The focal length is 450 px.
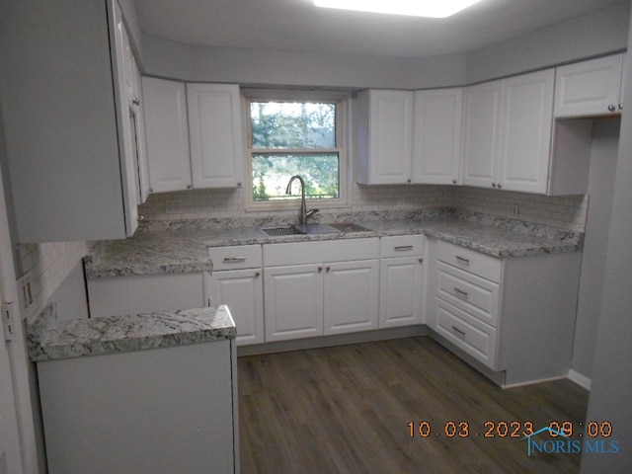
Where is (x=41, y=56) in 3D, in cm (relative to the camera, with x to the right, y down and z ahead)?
(-76, -50, 126)

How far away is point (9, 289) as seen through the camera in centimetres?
121

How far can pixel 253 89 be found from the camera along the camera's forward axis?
364 centimetres

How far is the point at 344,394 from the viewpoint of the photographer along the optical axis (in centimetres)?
289

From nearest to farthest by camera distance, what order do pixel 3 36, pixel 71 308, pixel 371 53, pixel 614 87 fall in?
pixel 3 36 → pixel 71 308 → pixel 614 87 → pixel 371 53

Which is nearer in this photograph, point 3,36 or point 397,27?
point 3,36

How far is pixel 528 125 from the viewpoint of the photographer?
2965 mm

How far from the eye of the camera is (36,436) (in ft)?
4.30

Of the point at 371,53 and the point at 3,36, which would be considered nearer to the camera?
the point at 3,36

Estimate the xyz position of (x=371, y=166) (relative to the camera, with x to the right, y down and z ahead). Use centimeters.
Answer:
(46, -58, 373)

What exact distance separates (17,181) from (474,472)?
2.24 m

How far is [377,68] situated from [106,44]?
2.66 metres

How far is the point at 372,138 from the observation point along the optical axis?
3.69 m

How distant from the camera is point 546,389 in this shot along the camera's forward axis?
2.93 metres

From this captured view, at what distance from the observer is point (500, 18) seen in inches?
101

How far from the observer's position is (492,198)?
376 cm

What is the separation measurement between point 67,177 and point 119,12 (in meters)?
0.76

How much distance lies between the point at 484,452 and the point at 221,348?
1.62 m

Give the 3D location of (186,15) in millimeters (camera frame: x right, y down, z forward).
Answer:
(-712, -1215, 2479)

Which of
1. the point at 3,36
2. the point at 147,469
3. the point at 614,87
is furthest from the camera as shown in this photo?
the point at 614,87

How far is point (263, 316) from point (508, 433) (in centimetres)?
177

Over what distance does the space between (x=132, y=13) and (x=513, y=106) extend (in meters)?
2.41
